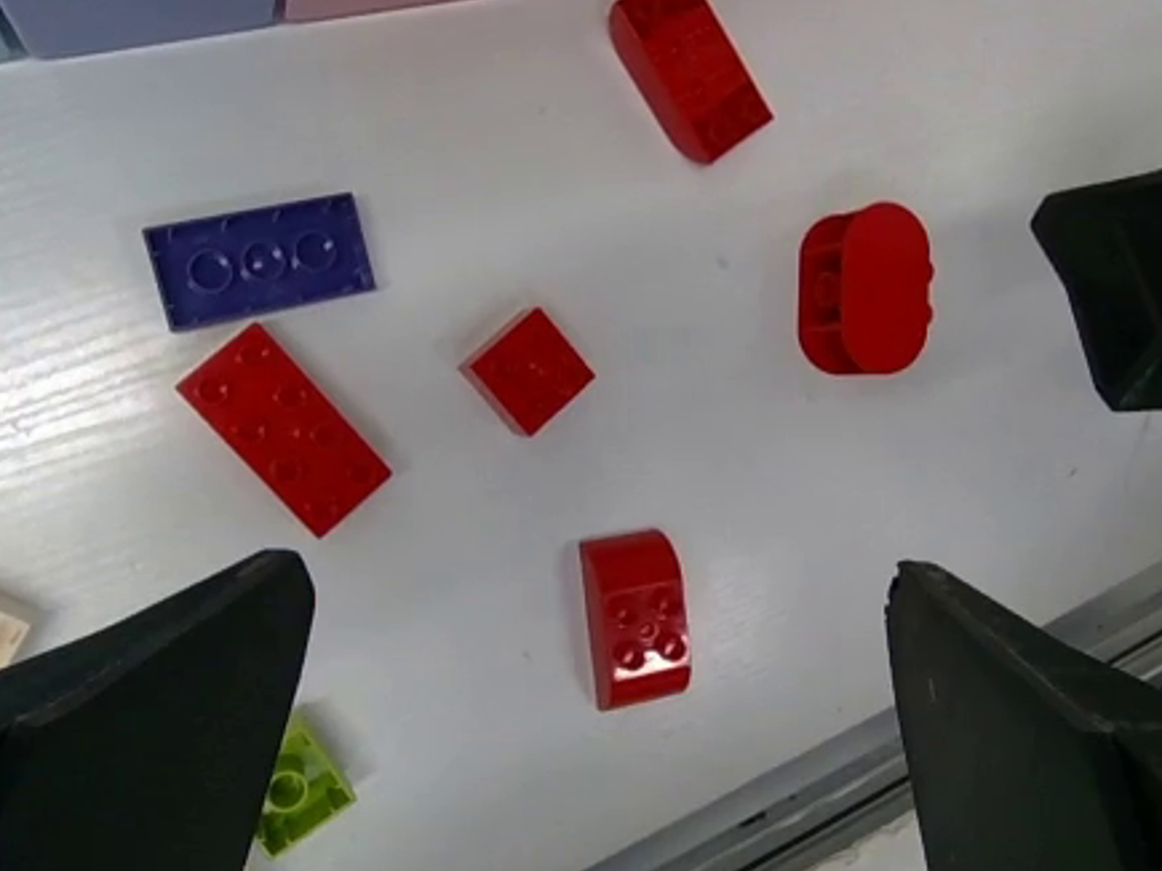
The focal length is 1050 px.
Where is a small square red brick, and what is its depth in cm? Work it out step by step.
Location: (532, 370)
Opposite edges: (491, 405), (567, 341)
Size in the image = √((567 − 491)² + (405 − 341)²) = 99 px
Real size ≈ 3.3 cm
Distance = focal length × real size / size in the image = 1050 × 3.3 / 99 = 35.0 cm
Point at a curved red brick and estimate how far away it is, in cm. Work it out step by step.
Location: (634, 615)
Opposite edges: (628, 534), (645, 701)
Size in the image = √((645 − 628)² + (701 − 534)²) = 168 px
Real size ≈ 6.0 cm
Distance = focal length × real size / size in the image = 1050 × 6.0 / 168 = 37.5 cm
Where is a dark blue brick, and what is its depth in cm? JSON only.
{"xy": [257, 257], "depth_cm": 32.6}
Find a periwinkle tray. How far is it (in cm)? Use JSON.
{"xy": [134, 6], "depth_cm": 28.4}
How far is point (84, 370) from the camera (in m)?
0.316
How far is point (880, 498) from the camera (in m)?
0.428
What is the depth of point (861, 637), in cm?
42.9
